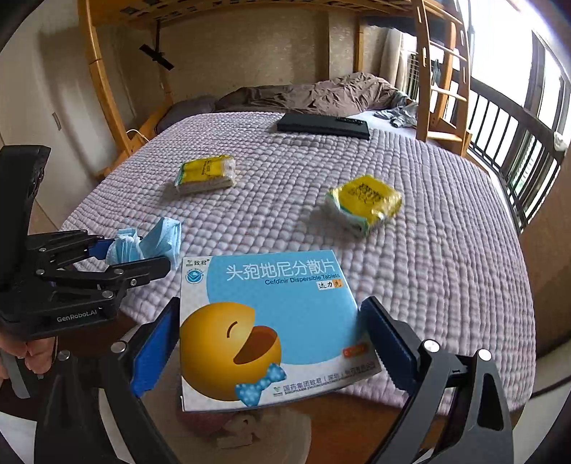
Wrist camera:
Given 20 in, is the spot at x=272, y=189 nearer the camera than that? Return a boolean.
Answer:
true
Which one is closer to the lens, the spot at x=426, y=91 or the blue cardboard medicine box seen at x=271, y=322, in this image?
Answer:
blue cardboard medicine box seen at x=271, y=322
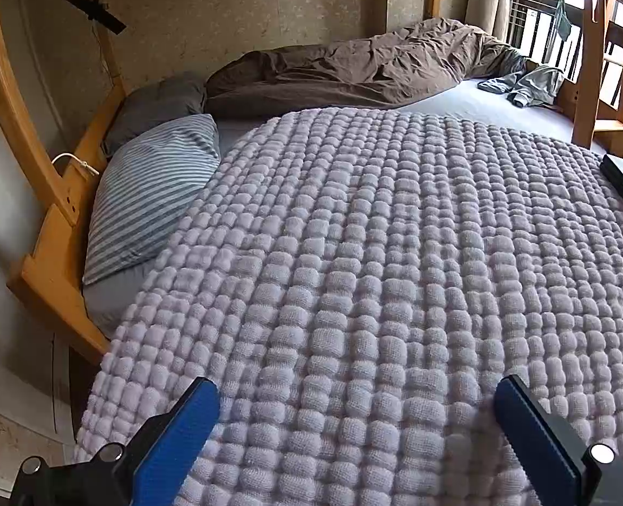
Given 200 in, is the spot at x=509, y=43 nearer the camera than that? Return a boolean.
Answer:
true
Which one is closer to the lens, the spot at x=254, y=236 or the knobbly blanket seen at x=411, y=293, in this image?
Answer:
knobbly blanket seen at x=411, y=293
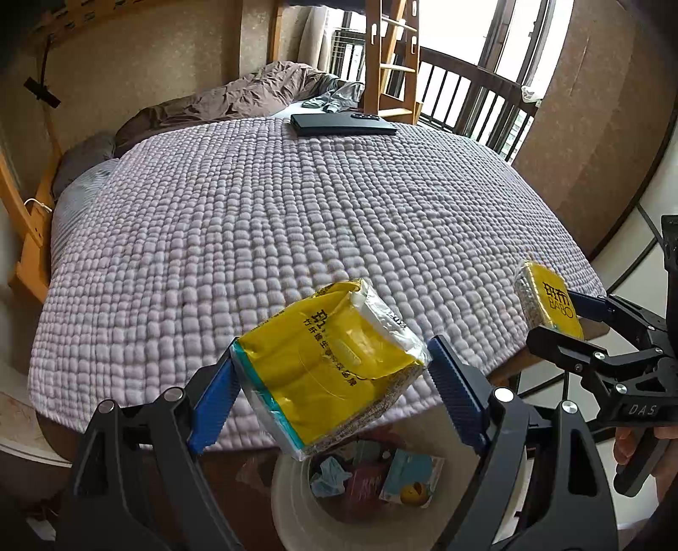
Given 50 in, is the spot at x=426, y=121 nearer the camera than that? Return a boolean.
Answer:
false
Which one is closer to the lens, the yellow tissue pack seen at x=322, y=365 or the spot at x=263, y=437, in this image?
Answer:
yellow tissue pack seen at x=322, y=365
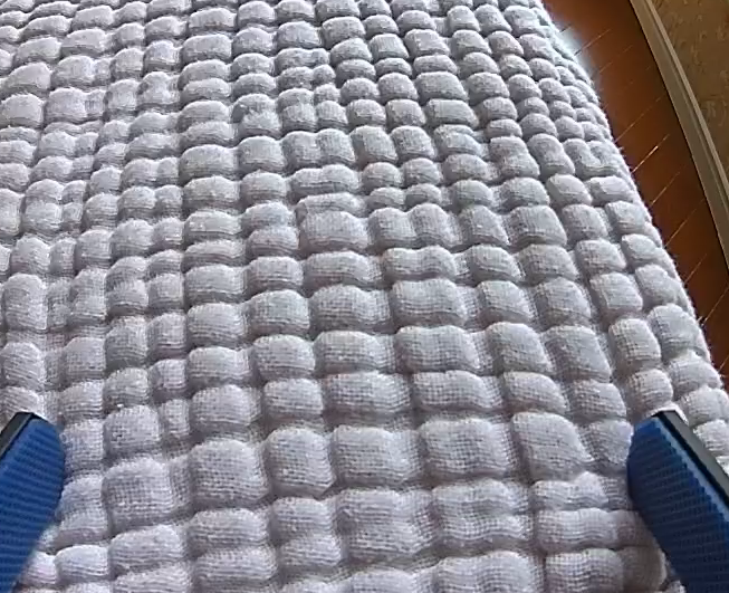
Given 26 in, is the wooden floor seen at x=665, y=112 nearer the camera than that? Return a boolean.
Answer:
false
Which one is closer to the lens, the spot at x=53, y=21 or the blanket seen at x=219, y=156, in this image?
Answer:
blanket seen at x=219, y=156
